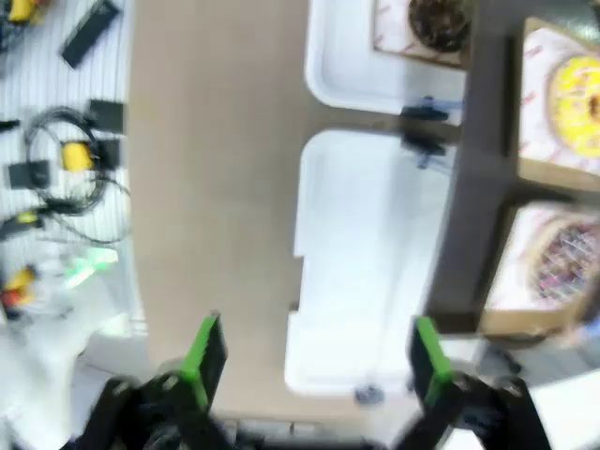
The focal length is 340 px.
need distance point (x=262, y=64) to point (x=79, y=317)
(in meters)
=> 0.570 meters
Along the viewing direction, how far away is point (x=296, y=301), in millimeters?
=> 547 millimeters
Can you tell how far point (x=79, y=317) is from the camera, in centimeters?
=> 55.9 centimeters
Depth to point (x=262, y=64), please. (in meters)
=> 0.407 meters
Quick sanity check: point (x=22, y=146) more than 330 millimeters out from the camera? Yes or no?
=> yes
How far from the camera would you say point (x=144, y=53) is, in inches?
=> 15.4 inches
